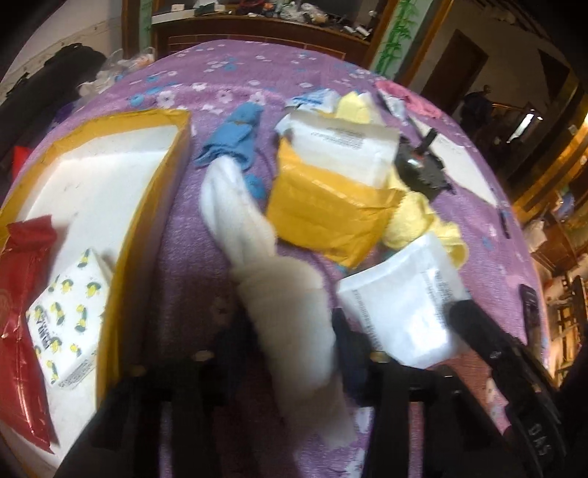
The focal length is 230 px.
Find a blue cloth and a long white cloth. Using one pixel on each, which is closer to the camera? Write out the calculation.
Blue cloth: at (233, 138), depth: about 15.7 cm
Long white cloth: at (284, 298), depth: about 10.0 cm
Comparison: 10.0 < 15.7
Closer to the camera: long white cloth
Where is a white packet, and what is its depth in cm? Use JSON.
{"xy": [399, 299], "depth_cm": 12.0}
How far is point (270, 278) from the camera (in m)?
0.10
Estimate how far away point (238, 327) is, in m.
0.10
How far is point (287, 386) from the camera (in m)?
0.09
